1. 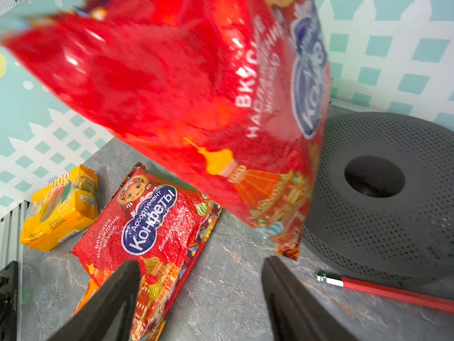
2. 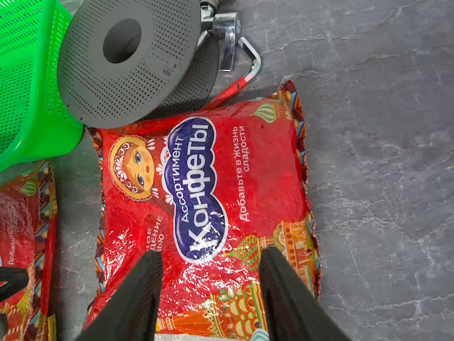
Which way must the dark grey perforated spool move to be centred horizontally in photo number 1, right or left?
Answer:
Left.
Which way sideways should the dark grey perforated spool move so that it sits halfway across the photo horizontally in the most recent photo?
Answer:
Right.
